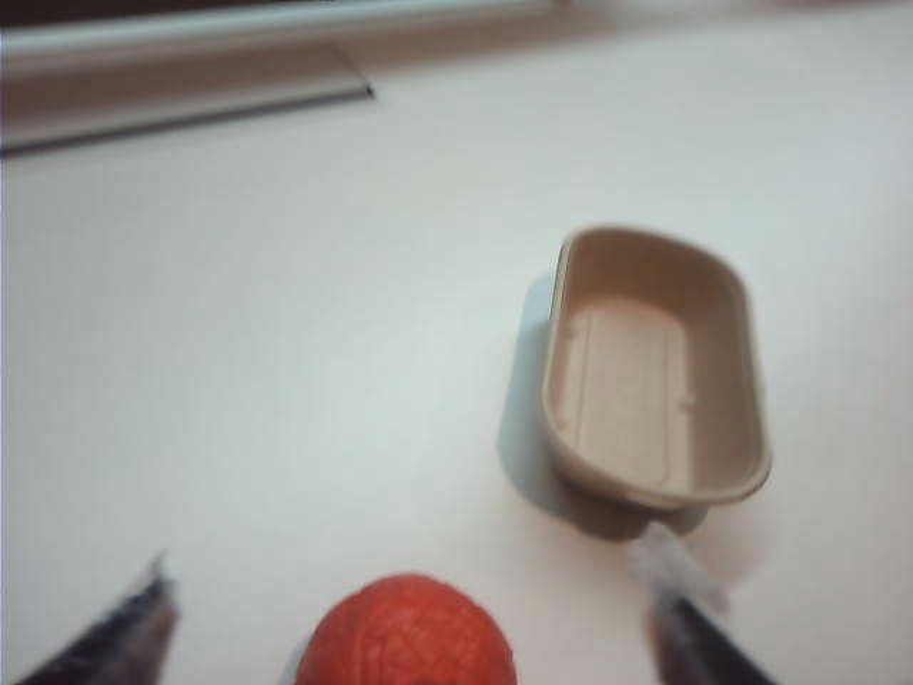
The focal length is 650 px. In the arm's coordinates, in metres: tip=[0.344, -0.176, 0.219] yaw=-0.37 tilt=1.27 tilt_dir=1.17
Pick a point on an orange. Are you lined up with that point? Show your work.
Orange: at (407, 631)
Where the gripper would land if it went straight down: below the picture
Error right in the picture ≈ 0.004 m
Error up in the picture ≈ 0.038 m
Picture right, in the arm's axes = (cos(yaw), sin(yaw)) = (cos(-0.37), sin(-0.37)) = (0.932, -0.362)
Picture up, in the arm's axes = (-sin(yaw), cos(yaw)) = (0.362, 0.932)
Move = error right * picture right + error up * picture up = 0.004 * (0.932, -0.362) + 0.038 * (0.362, 0.932) = (0.017, 0.034) m
Target = tip + move = (0.344, -0.176) + (0.017, 0.034) = (0.361, -0.142) m
Distance to move = sqrt(0.017^2 + 0.034^2) = 0.038 m
Lined up (within 0.02 m)? 0.038 >= 0.02, so no
